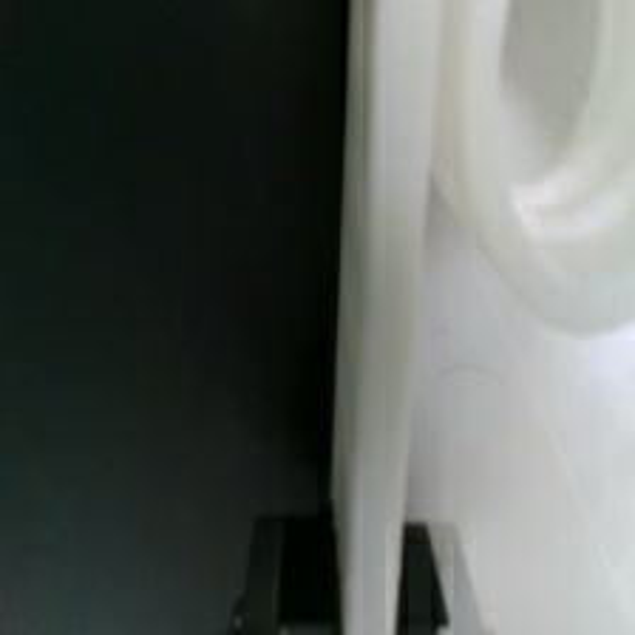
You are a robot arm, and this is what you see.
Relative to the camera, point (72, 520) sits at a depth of 11.4 cm.
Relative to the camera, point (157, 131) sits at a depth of 9.6 cm.
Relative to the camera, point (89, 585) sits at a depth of 11.8 cm.
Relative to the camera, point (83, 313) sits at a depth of 10.3 cm.
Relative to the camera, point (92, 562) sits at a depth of 11.6 cm.
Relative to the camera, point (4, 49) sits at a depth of 9.1 cm.
